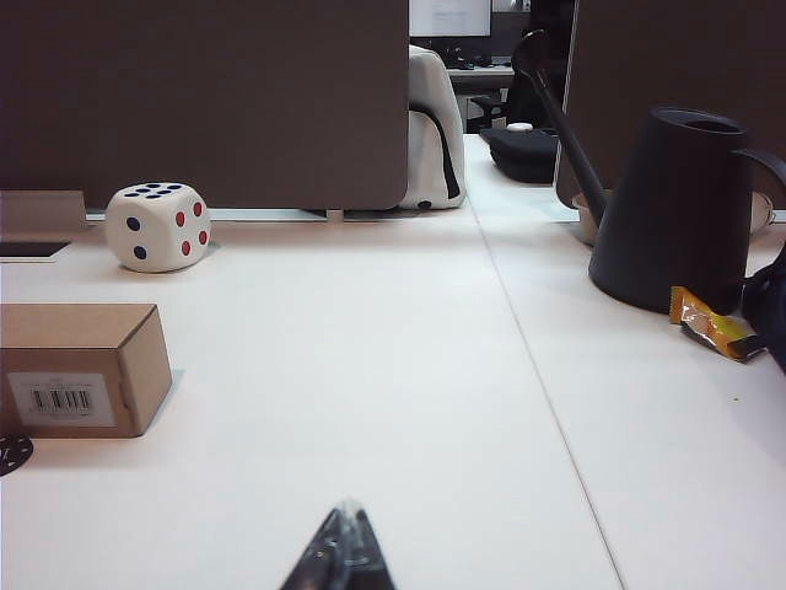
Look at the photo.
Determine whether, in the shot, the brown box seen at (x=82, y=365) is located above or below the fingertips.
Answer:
Above.
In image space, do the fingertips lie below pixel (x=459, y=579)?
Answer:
No.
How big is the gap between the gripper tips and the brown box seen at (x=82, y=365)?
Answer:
Approx. 12.2 inches.
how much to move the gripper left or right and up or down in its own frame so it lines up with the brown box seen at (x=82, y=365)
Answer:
Left by 7.5 inches, down by 5.4 inches.
